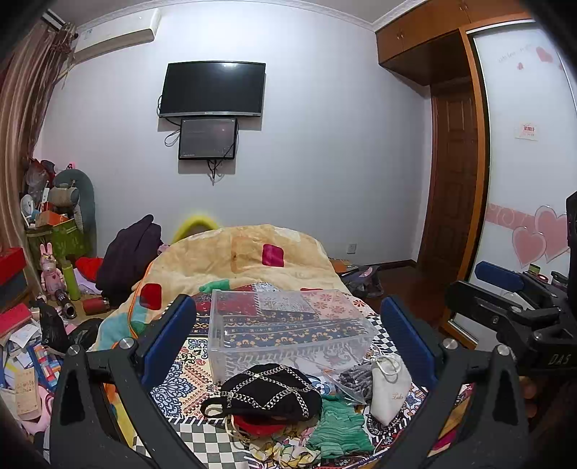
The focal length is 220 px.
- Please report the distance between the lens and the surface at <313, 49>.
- The depth is 1.4 metres.
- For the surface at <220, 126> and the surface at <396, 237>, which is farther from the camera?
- The surface at <396, 237> sits farther back.
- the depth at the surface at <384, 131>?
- Maybe 1.7 metres.
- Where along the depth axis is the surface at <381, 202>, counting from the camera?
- The surface at <381, 202> sits about 1.9 metres away.
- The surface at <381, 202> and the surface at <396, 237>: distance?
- The distance is about 0.5 metres.
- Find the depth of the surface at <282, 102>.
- Roughly 1.5 metres from the viewpoint.
